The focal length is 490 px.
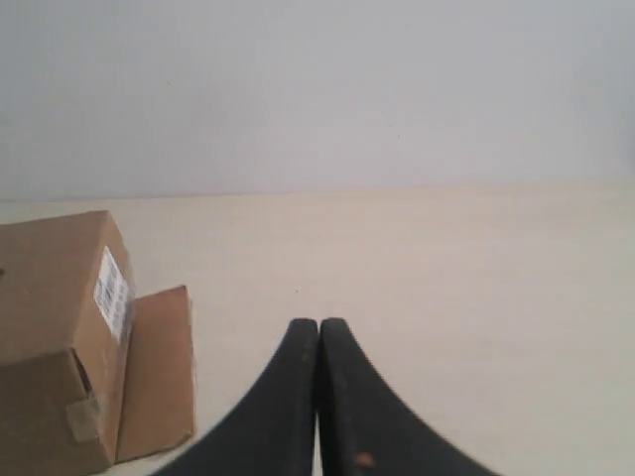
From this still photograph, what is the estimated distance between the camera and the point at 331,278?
1.651ft

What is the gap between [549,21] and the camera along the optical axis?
0.59 metres

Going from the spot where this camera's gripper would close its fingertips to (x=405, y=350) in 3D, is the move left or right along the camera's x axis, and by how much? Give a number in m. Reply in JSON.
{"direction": "right", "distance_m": 0.074}

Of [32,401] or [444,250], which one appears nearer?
[32,401]

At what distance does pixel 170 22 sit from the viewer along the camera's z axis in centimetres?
59.9

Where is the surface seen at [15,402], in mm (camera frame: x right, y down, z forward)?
(-166, 101, 272)

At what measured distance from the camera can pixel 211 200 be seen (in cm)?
69.3

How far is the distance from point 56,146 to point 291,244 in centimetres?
37.2

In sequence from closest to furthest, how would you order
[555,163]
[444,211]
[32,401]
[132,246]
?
[32,401]
[132,246]
[444,211]
[555,163]

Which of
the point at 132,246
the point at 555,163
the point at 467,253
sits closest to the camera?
the point at 467,253

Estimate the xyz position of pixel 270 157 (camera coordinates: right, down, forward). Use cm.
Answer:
(-6.3, -8.8, 68.2)

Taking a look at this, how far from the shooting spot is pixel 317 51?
0.61 m

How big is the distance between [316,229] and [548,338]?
286mm

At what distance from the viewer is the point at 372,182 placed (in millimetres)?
698

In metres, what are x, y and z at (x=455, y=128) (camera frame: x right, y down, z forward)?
(0.187, -0.122, 0.655)

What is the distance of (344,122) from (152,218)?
28.7 centimetres

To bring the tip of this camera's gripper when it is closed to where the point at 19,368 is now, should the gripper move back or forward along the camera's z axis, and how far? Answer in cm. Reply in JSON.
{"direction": "forward", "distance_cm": 14.5}

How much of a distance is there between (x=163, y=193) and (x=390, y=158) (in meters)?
0.33

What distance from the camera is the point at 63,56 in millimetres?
622

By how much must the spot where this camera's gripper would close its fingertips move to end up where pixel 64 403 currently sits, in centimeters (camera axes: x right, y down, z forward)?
(-14.2, 7.3, 16.1)

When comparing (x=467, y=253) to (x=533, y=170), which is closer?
(x=467, y=253)

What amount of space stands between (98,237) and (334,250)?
25.6 centimetres

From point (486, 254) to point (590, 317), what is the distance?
12.5cm

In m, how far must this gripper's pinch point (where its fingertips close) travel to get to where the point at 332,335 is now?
0.02

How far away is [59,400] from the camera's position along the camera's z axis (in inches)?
10.99

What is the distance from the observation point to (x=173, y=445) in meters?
0.33

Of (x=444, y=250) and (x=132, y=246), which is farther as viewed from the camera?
(x=132, y=246)
